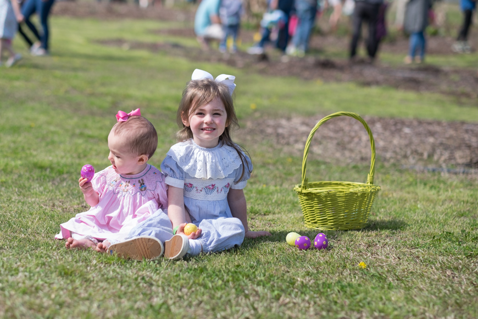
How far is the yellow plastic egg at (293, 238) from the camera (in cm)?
362.1
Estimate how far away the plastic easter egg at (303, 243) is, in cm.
352.0
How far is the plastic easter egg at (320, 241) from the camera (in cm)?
353.3
